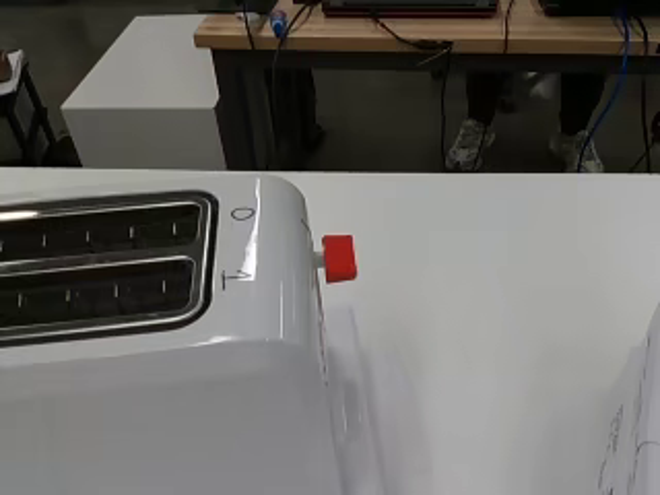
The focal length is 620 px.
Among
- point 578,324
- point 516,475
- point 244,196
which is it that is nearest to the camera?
point 244,196

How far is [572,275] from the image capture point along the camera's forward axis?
24.49 inches

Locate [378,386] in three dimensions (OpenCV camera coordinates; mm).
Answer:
(39, 120, 538)

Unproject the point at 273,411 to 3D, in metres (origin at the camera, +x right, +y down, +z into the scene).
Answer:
(-0.030, 0.084, 0.320)

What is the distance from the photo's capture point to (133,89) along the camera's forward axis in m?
1.566

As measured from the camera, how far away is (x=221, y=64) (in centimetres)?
136.8

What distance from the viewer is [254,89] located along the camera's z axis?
152.5 cm

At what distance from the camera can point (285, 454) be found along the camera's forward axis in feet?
1.114

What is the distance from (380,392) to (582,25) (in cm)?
90.0

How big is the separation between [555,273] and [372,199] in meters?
0.220

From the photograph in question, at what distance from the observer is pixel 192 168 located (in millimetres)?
1599

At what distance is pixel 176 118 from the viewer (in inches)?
59.27

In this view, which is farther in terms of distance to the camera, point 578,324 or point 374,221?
point 374,221

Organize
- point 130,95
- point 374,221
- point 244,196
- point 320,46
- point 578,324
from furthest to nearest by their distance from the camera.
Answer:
point 130,95 > point 320,46 > point 374,221 > point 578,324 > point 244,196

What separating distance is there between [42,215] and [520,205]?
0.507m

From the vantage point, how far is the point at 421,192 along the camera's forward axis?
73.2cm

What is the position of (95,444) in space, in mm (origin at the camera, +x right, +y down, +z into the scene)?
(-120, 100, 320)

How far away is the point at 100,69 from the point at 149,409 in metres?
1.551

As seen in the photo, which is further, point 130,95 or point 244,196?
point 130,95

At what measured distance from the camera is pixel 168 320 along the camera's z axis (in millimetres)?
309

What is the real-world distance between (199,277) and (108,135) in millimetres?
1366

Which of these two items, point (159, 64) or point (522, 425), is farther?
point (159, 64)

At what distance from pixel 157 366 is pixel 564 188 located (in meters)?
0.561
